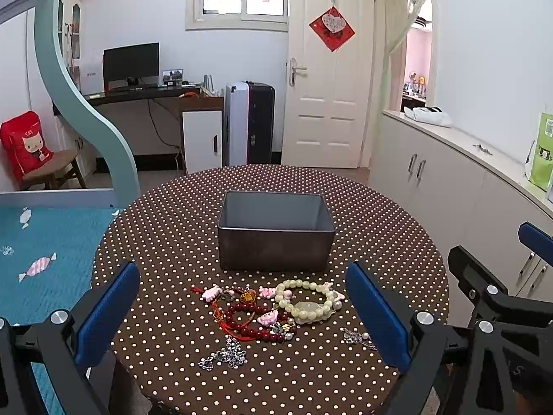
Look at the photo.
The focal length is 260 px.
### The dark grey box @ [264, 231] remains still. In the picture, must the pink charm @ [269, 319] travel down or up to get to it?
Up.

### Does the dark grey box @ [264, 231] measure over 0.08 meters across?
Yes.

